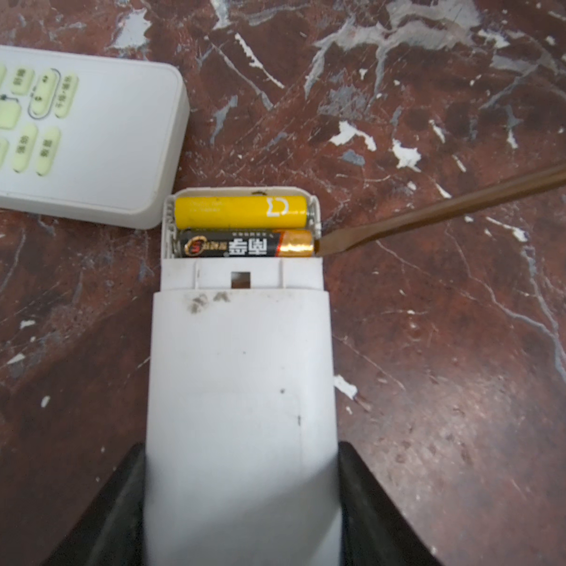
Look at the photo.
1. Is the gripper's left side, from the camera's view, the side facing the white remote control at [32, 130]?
Yes.
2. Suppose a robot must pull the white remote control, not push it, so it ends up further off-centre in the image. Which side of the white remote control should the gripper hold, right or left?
Left.
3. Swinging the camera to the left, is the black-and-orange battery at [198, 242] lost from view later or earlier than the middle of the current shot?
Later.
